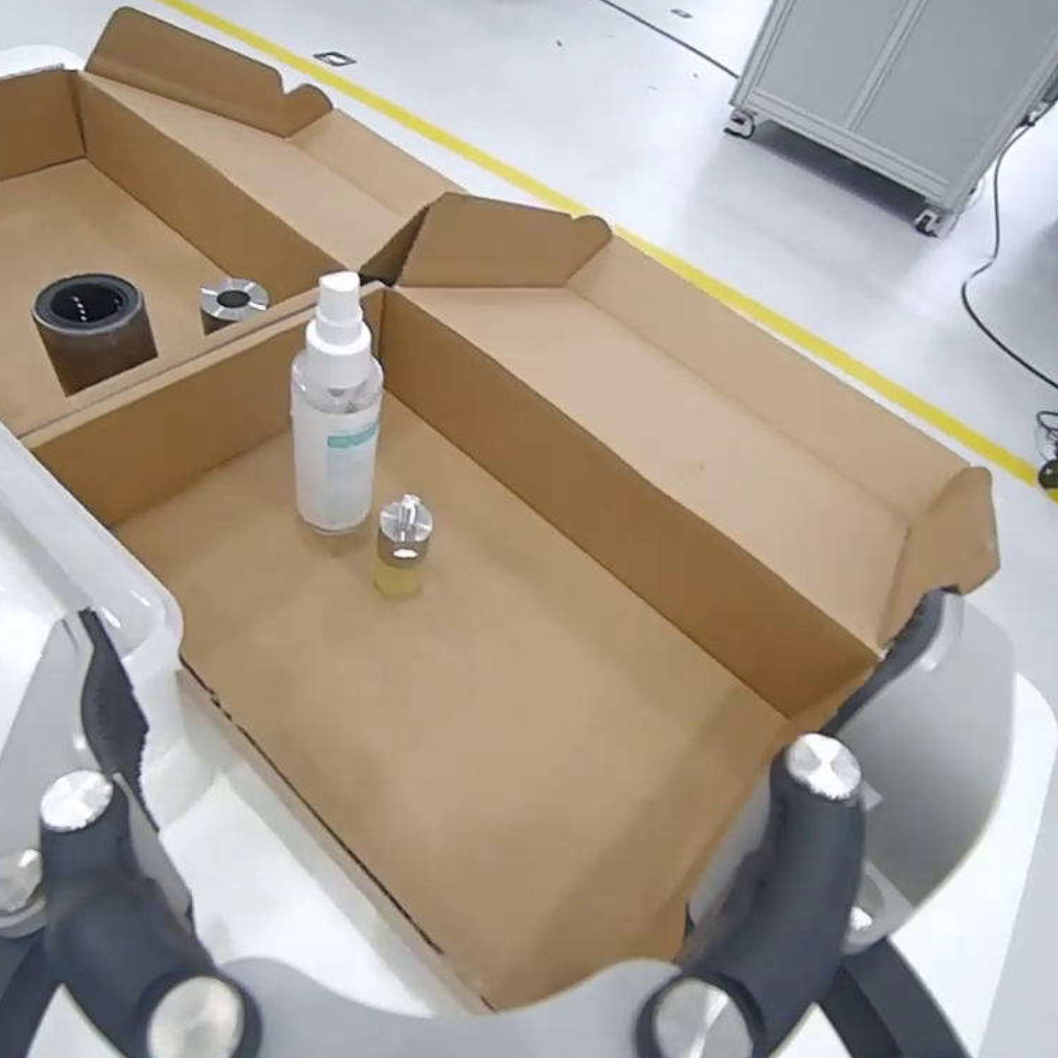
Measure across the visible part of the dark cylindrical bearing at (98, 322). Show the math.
True span ≈ 5.0 cm
Edge pixels: (45, 346), (143, 303)
Apparent span = √((143 - 45)² + (346 - 303)²) = 107 px
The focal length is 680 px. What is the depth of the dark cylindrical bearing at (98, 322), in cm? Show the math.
Depth = focal length × true span / apparent span = 680 × 5.0 / 107 = 31.8 cm
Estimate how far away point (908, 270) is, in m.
2.050
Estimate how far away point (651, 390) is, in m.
0.424
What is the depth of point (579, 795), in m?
0.302
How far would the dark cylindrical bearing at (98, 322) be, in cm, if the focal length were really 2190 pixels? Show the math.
Depth = focal length × true span / apparent span = 2190 × 5.0 / 107 = 102.3 cm
